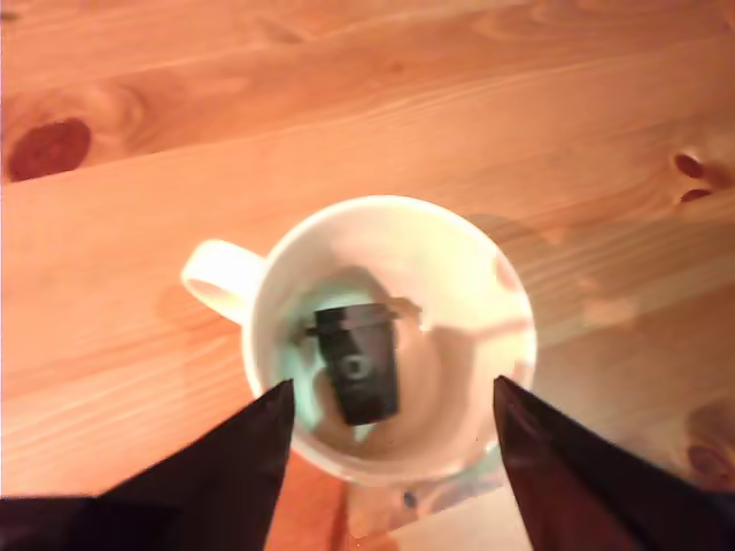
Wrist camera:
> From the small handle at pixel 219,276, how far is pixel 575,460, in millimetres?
110 mm
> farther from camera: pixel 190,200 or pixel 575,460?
Pixel 190,200
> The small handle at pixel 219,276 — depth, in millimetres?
156 mm
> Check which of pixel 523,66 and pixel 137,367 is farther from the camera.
Pixel 523,66
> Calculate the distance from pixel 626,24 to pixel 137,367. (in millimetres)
318 mm
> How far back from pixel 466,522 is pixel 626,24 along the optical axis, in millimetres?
96 mm
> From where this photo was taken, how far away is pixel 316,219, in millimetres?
151 mm
